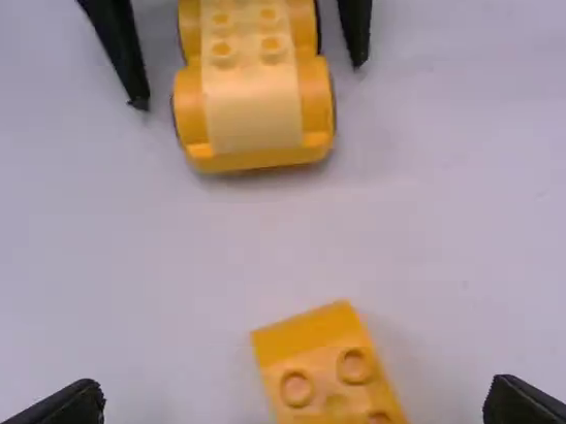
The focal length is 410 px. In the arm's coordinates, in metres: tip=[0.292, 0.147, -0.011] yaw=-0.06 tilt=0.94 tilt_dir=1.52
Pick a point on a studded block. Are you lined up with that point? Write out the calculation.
Studded block: at (340, 414)
Spot straight below the gripper: (298, 405)
Gap right in the picture ≈ 0.010 m
Gap up in the picture ≈ -0.002 m
Picture right, in the arm's axes = (cos(yaw), sin(yaw)) = (cos(-0.06), sin(-0.06)) = (0.998, -0.060)
Picture up, in the arm's axes = (-sin(yaw), cos(yaw)) = (0.060, 0.998)
Move = gap right × picture right + gap up × picture up = 0.010 × (0.998, -0.060) + (-0.002) × (0.060, 0.998) = (0.010, -0.003) m
Target = tip + move = (0.292, 0.147) + (0.010, -0.003) = (0.302, 0.144) m
Distance to move = √(0.010² + (-0.003)²) = 0.010 m
Lined up (within 0.02 m)? 0.010 < 0.02, so yes
